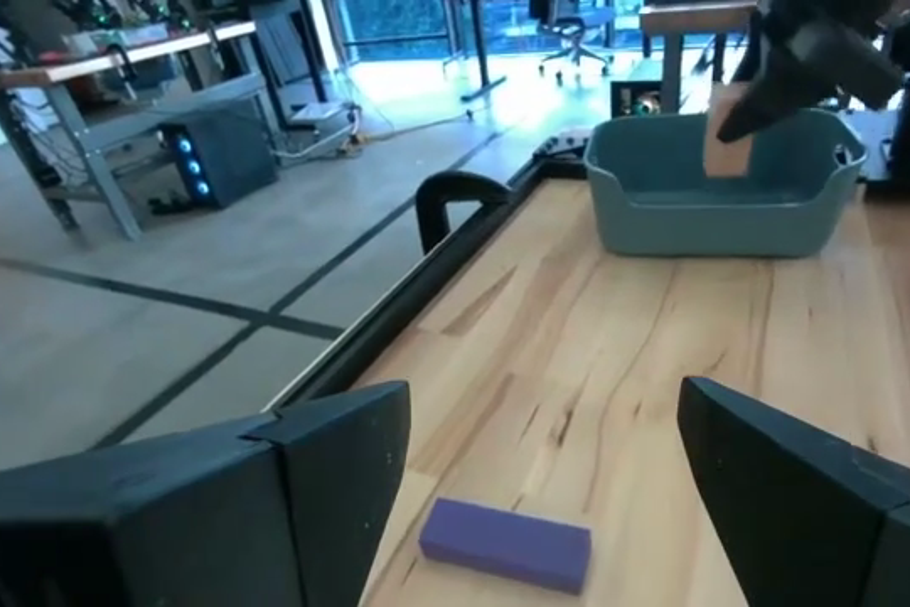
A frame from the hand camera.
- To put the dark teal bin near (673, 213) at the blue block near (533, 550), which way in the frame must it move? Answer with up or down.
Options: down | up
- down
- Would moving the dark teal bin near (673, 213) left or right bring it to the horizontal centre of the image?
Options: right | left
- left
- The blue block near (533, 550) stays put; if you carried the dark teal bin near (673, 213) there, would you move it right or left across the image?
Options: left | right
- left
